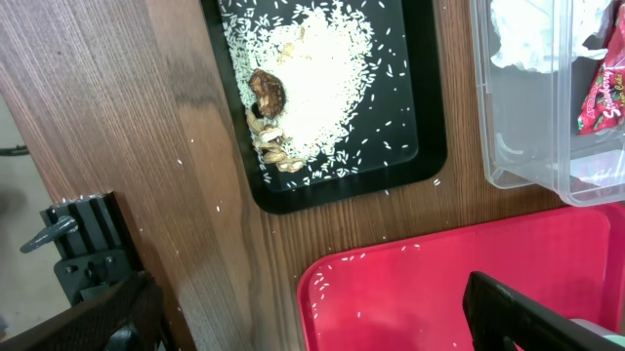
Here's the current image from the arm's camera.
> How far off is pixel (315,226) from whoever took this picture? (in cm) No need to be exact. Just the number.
35
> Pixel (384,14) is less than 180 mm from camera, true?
nope
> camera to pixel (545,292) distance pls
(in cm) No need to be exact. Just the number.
41
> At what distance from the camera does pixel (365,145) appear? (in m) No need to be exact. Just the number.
0.33
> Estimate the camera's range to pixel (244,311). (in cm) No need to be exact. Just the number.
37
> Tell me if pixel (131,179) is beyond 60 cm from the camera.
nope
